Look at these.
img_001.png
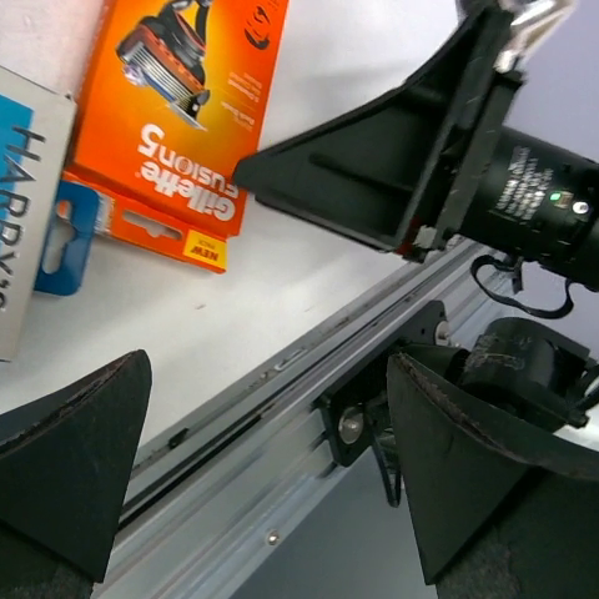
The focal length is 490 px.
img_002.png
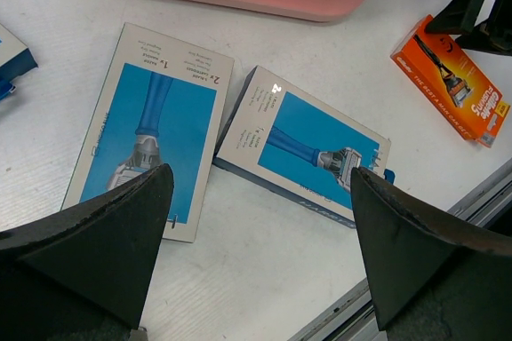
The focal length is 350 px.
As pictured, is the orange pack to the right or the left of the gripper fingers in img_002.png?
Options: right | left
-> right
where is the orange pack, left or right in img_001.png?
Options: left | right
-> left
